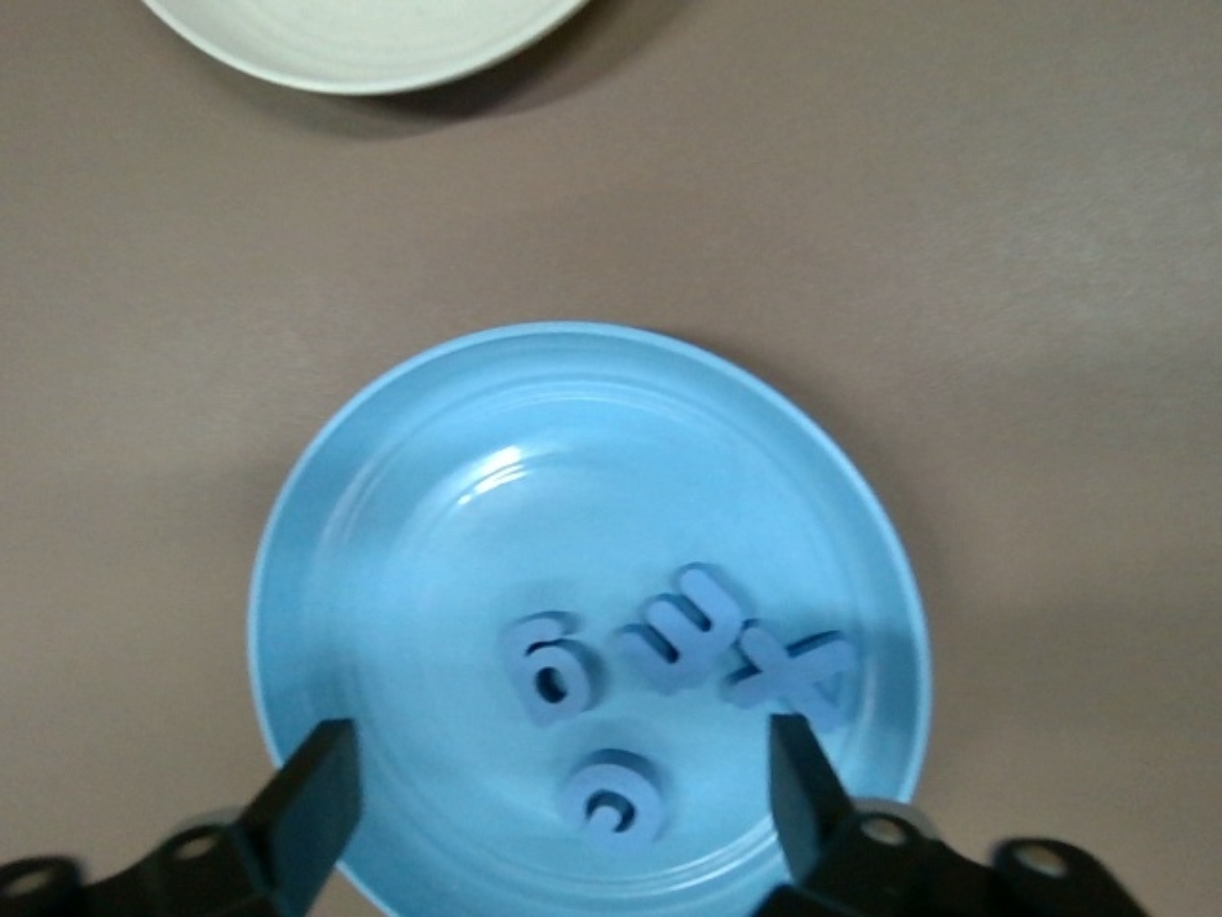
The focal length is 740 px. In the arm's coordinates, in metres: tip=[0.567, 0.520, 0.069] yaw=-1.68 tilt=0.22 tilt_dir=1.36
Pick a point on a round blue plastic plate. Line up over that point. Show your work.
Round blue plastic plate: at (382, 554)
Where the gripper would land: (617, 646)
Error right in the picture ≈ -0.074 m
Error up in the picture ≈ 0.026 m
Picture right, in the arm's axes = (cos(yaw), sin(yaw)) = (cos(-1.68), sin(-1.68)) = (-0.109, -0.994)
Picture up, in the arm's axes = (-sin(yaw), cos(yaw)) = (0.994, -0.109)
Move = error right × picture right + error up × picture up = -0.074 × (-0.109, -0.994) + 0.026 × (0.994, -0.109) = (0.034, 0.071) m
Goal = tip + move = (0.567, 0.520) + (0.034, 0.071) = (0.601, 0.591) m
Length of the move = √(0.034² + 0.071²) = 0.079 m
Lined up before moving (within 0.02 m)? 0.079 ≥ 0.02, so no
